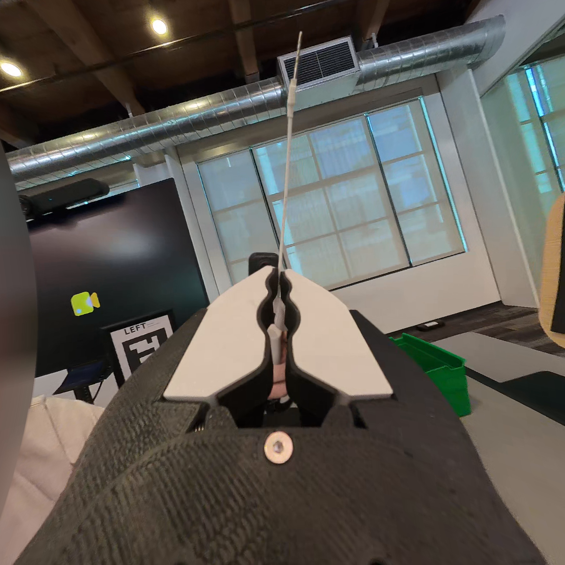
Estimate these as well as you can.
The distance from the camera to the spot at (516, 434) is 0.36m.
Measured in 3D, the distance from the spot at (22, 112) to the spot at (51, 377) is 2.66m.
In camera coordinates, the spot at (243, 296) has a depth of 0.10m.
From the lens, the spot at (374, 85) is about 2.37m away.
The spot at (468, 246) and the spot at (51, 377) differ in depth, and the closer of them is the spot at (51, 377).
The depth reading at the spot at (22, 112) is 2.41m.
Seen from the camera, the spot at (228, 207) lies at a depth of 3.03m.
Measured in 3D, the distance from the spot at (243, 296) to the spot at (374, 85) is 3.15m.
